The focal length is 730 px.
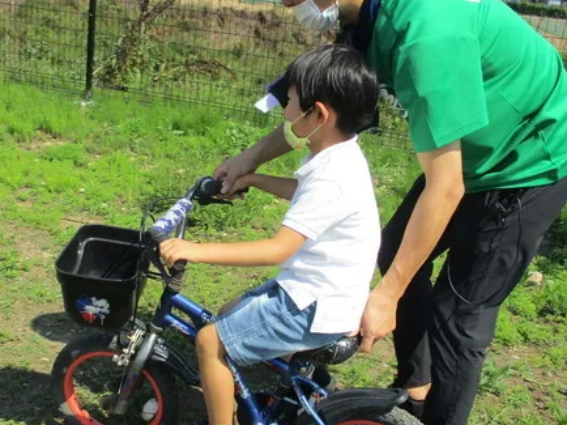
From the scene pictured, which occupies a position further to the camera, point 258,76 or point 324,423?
point 258,76

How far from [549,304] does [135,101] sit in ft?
15.5

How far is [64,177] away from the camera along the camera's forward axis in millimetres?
5609

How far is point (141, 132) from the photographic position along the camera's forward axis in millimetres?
6723

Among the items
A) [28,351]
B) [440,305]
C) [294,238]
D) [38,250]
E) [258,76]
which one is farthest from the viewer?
[258,76]

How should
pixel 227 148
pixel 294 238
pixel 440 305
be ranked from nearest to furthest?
pixel 294 238 < pixel 440 305 < pixel 227 148

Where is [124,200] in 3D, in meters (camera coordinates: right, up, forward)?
(-1.20, 0.09, 5.44)

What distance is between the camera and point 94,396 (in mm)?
3212

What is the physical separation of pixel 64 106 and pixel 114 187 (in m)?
1.96

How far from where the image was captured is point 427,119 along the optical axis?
7.01ft

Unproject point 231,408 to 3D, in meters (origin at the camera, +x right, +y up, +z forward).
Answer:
(-0.19, -0.72, 2.67)

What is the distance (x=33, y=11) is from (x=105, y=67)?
1350 mm

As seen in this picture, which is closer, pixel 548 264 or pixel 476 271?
pixel 476 271

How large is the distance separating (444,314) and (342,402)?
499mm

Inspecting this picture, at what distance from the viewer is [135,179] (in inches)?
225

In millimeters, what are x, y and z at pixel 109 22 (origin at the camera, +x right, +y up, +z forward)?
(-2104, 2286, 8740)

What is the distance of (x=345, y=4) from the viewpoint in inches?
94.0

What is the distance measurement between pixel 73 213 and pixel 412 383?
3.00m

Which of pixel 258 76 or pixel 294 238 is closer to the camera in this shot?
pixel 294 238

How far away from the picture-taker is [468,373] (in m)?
2.79

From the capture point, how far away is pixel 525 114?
2.50 metres

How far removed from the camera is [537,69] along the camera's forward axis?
2.51 meters

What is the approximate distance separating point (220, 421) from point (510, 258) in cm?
120
